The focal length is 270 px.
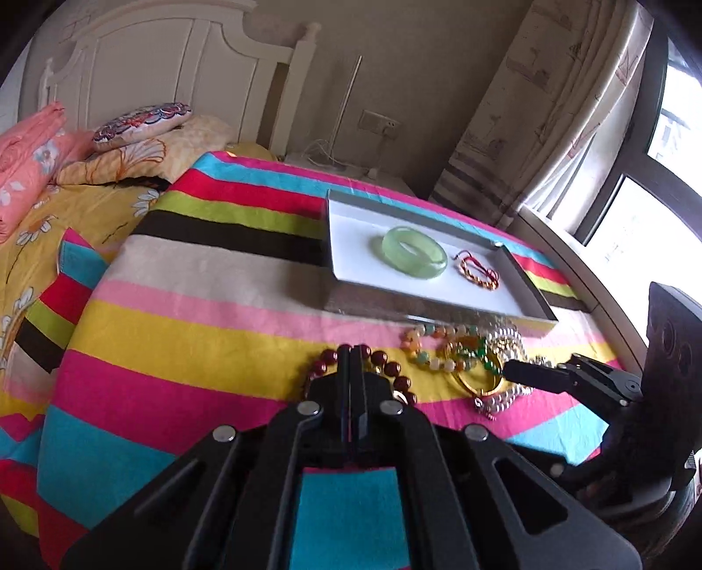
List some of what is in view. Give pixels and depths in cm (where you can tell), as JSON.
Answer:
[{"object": "white headboard", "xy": [154, 66]}, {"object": "red-and-gold bracelet", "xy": [478, 274]}, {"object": "white floor", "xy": [373, 228], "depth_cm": 33.0}, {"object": "dark red bead bracelet", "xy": [386, 364]}, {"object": "green jade bangle", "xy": [413, 252]}]

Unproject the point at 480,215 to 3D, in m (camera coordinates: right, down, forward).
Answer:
(0.465, -0.259, 0.861)

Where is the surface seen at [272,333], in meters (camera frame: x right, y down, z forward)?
(-0.053, 0.030, 0.178)

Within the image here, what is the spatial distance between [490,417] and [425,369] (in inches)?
2.70

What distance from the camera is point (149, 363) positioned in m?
0.127

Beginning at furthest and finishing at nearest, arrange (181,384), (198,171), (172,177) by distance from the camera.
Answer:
(172,177) → (198,171) → (181,384)

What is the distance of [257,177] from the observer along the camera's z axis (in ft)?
1.160

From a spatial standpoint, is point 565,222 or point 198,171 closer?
point 198,171

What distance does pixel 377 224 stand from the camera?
0.340 m

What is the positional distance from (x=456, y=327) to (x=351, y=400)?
0.173 meters

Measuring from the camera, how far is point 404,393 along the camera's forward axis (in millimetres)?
162

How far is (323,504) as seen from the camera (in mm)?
106

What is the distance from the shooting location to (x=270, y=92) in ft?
2.639

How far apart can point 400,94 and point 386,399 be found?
116.8cm

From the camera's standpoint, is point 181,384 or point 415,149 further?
point 415,149

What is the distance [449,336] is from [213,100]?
112.9 cm

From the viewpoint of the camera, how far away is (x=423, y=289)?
26.8 cm

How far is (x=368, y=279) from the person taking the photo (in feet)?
0.819
